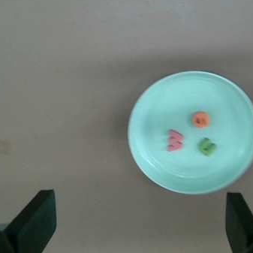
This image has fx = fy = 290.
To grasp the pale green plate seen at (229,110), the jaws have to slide right.
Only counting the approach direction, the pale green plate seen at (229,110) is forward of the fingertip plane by 292mm.
